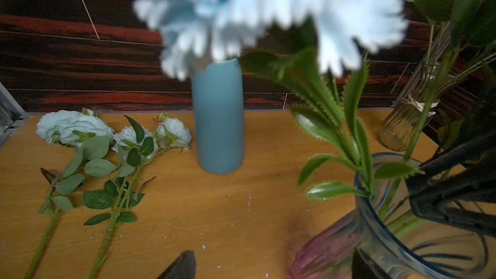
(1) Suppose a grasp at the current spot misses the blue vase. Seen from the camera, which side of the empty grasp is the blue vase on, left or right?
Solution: Left
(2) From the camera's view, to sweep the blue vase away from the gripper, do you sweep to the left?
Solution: Yes
